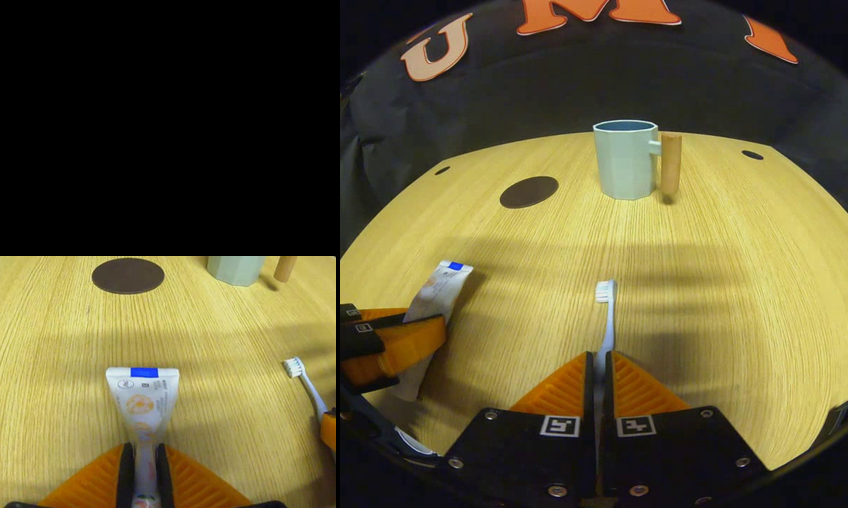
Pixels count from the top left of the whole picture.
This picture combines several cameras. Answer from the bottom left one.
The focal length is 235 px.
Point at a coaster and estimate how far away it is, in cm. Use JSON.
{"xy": [127, 276], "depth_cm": 27.2}
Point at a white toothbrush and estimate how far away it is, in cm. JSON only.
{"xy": [311, 392], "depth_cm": 16.6}
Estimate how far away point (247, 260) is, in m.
0.234
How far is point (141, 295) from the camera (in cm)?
24.9
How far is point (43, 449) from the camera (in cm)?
13.6
